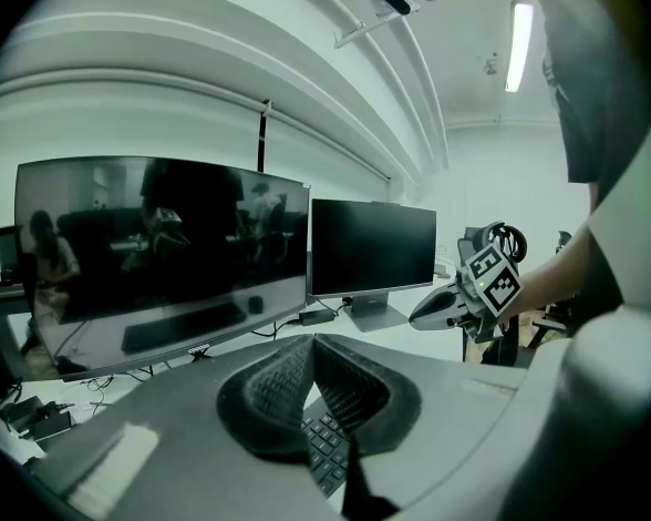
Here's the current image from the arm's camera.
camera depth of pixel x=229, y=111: 55cm
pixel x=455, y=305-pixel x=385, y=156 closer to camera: pixel x=455, y=305
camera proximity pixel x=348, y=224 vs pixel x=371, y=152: pixel x=348, y=224
